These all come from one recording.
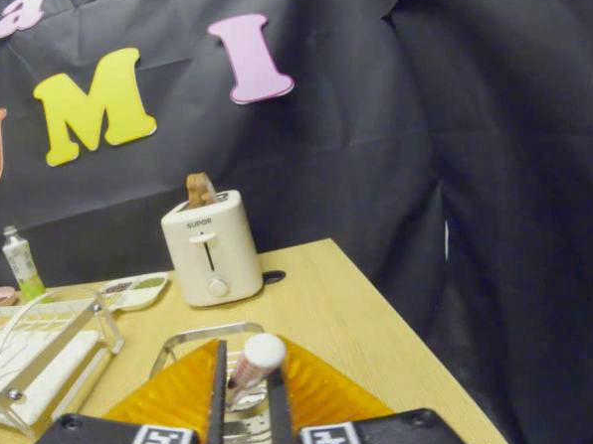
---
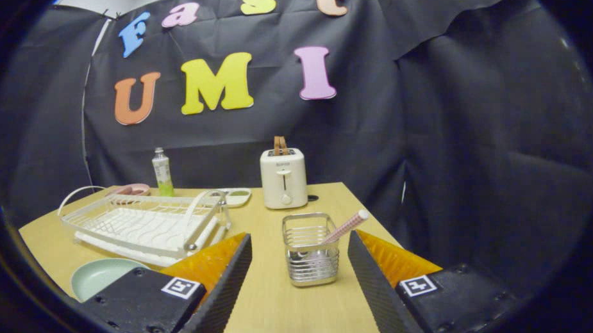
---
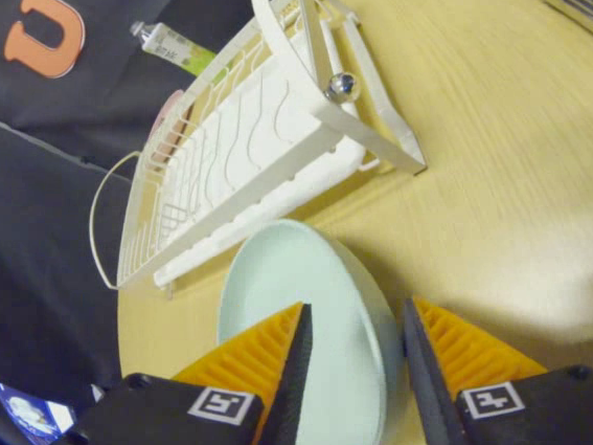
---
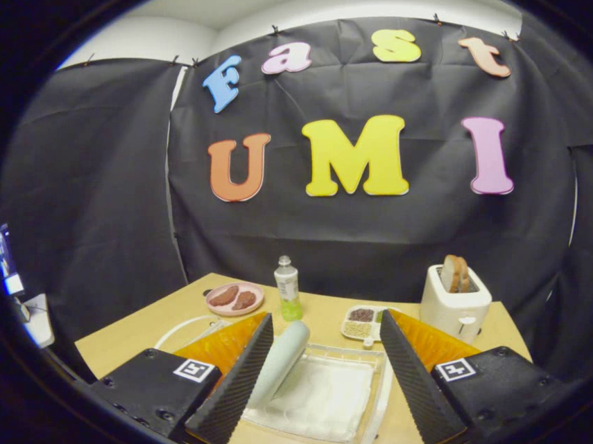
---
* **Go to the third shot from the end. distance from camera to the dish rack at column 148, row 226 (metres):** 0.379
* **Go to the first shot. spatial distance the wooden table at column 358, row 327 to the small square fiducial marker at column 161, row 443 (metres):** 0.308
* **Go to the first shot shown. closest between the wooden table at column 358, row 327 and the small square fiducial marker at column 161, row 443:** small square fiducial marker
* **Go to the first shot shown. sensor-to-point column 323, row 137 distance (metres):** 0.797
